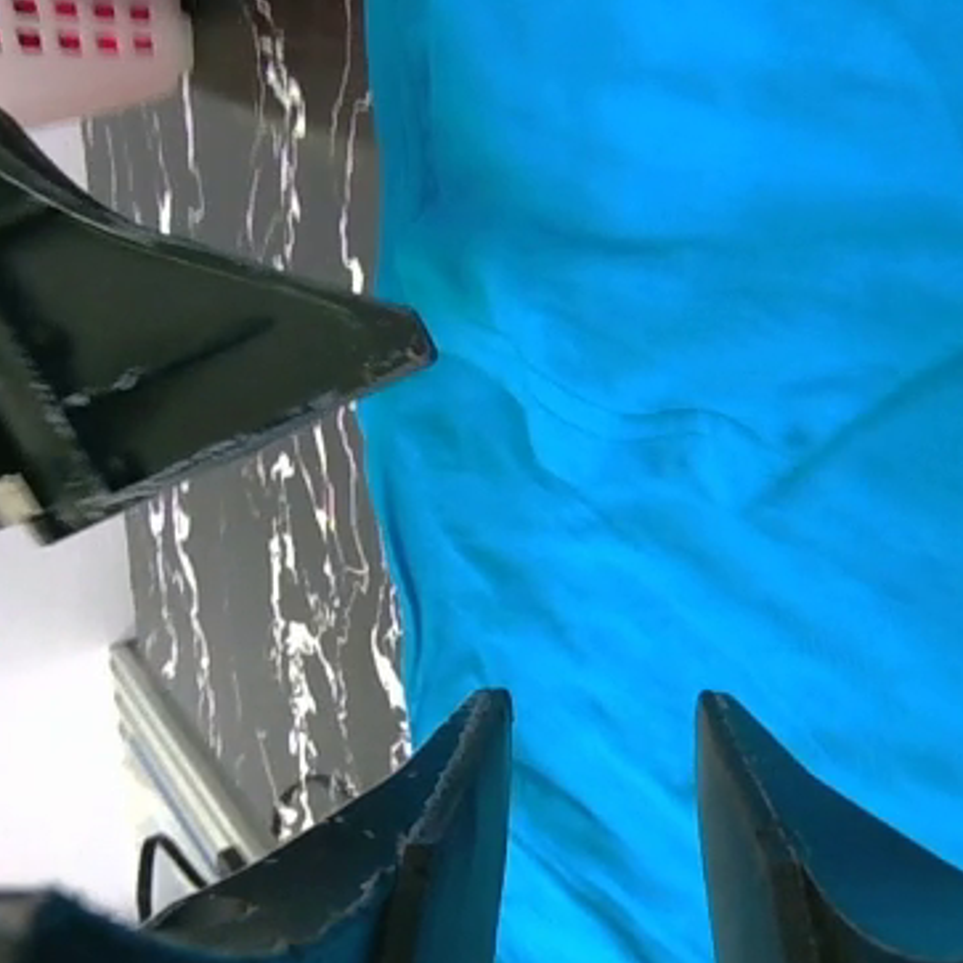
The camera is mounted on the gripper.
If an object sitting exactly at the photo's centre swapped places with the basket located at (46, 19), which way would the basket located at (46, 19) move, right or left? Right
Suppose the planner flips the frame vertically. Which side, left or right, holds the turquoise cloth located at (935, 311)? Right
